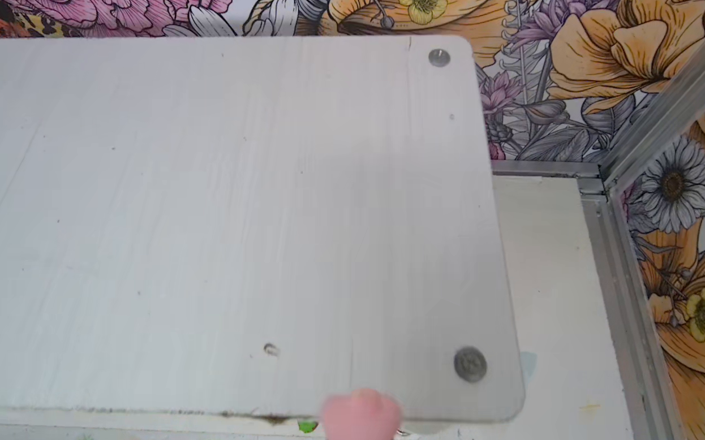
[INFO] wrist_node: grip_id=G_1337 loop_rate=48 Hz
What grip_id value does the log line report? The log line reports a grip_id of G_1337.
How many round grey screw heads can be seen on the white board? Two screw heads
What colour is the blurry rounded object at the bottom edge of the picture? The blurry rounded object is pink.
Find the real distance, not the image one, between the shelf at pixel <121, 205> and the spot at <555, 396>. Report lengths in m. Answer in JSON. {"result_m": 0.49}
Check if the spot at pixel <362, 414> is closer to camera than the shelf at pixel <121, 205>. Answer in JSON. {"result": true}
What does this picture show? A white board with rounded corners sits above a pale surface, with metal framing and colourful floral panels around it and a blurry pink object at the bottom edge.
